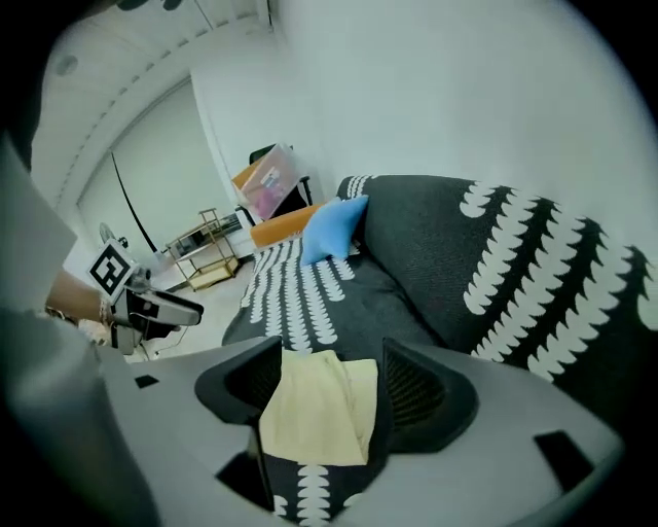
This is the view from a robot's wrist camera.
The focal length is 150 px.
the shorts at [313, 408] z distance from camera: 7.3 in
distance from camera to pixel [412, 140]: 11.6 in
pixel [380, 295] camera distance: 15.7 in
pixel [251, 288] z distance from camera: 23.7 in
